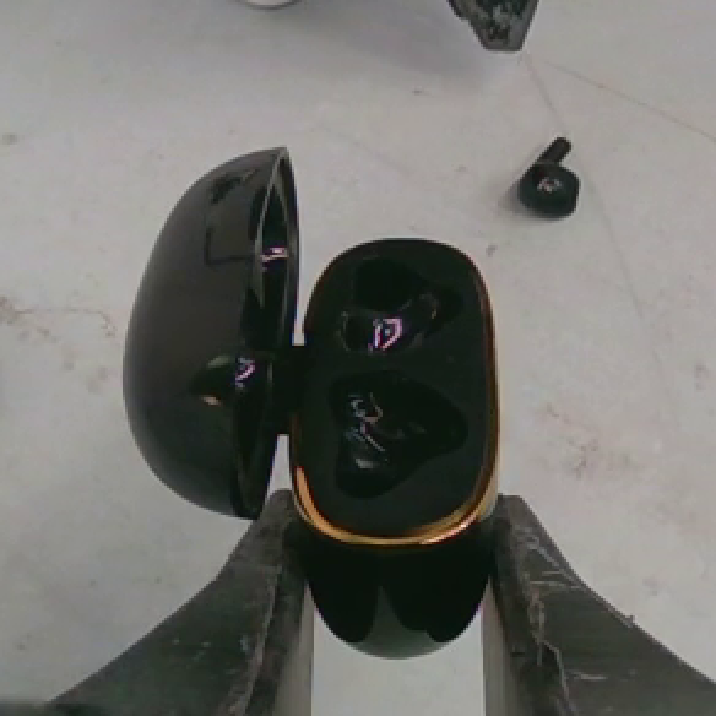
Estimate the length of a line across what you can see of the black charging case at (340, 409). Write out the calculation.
Real size ≈ 4.4 cm
Opposite edges: (138, 294), (493, 497)
Apparent size = √((493 - 138)² + (497 - 294)²) = 409 px
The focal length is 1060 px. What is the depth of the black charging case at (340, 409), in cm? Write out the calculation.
Depth = focal length · real size / apparent size = 1060 · 4.4 / 409 = 11.4 cm
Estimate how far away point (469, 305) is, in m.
0.129
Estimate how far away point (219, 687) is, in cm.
8.2
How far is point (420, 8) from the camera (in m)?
0.361
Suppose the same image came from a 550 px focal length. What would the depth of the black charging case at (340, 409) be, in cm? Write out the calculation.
Depth = focal length · real size / apparent size = 550 · 4.4 / 409 = 5.9 cm
